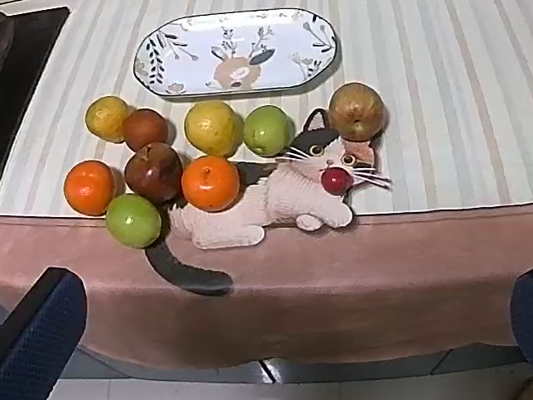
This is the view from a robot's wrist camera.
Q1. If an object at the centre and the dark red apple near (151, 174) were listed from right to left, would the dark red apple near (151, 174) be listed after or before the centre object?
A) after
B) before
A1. A

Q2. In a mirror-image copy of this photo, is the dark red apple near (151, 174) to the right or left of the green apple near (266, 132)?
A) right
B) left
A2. A

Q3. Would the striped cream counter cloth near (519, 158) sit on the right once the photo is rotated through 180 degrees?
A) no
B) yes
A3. A

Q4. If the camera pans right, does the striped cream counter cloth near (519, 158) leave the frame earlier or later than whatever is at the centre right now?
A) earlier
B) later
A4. B

